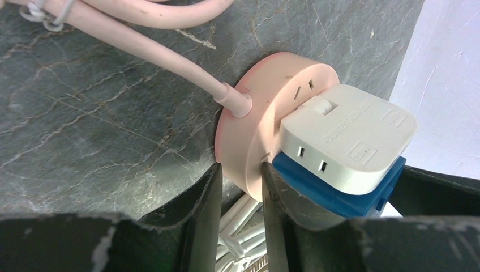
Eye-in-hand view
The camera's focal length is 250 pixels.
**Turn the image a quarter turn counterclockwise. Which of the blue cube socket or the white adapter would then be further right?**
the blue cube socket

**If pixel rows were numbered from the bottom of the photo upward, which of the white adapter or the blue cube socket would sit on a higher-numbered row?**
the white adapter

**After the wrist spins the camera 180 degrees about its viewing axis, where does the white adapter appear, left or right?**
left

